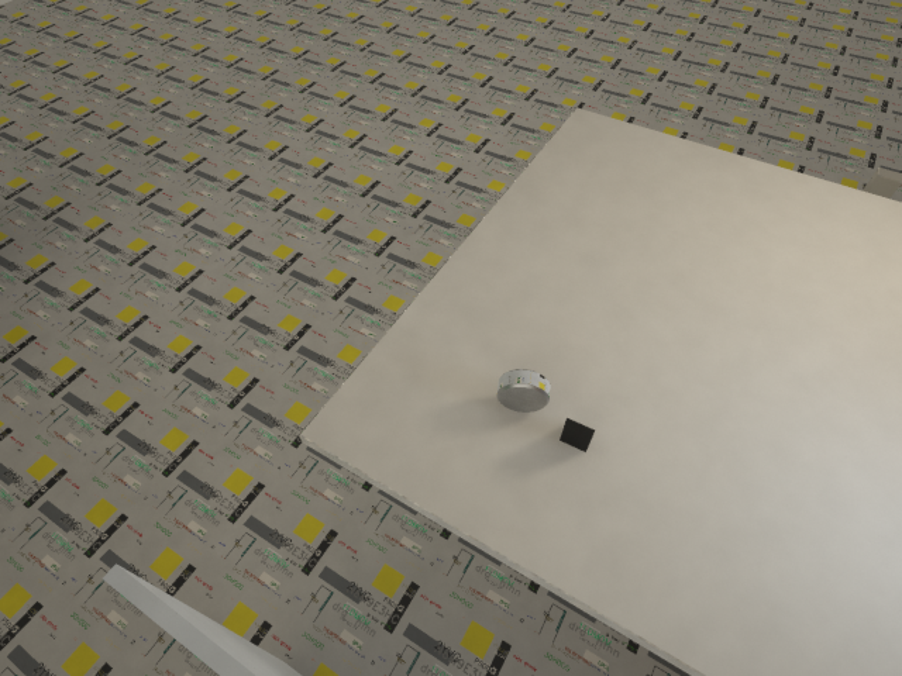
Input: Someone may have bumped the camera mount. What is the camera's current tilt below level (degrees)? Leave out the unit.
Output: 53
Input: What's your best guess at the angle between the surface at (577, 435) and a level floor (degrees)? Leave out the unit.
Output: 90
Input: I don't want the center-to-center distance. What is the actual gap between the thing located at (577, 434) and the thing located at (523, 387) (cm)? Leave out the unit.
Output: 4.1
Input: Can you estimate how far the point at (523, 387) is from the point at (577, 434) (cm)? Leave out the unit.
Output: 10.9
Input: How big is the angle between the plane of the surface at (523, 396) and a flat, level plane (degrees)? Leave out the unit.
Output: 90
